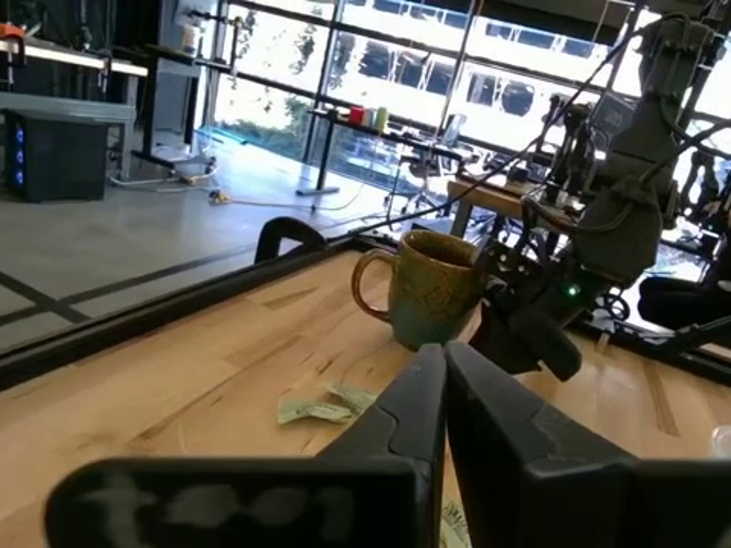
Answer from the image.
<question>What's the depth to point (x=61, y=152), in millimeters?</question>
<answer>Close to 3254 millimeters.</answer>
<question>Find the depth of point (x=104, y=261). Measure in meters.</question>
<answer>The camera is 2.709 meters from point (x=104, y=261).</answer>
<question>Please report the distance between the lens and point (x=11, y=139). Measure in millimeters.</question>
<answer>It's about 3120 millimeters away.</answer>
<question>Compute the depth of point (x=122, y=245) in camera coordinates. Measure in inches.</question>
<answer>Roughly 116.4 inches from the viewpoint.</answer>
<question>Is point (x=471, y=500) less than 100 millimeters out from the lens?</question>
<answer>Yes</answer>
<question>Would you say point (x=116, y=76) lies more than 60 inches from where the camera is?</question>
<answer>Yes</answer>
